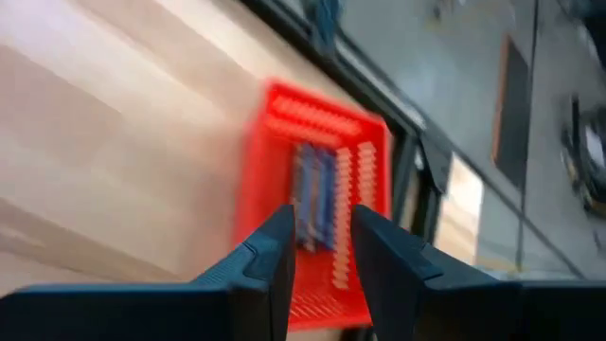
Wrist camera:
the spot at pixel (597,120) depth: 323 cm.
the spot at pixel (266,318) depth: 5 cm.
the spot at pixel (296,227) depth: 24 cm.
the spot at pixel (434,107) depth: 193 cm.
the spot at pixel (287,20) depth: 27 cm.
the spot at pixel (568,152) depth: 301 cm.
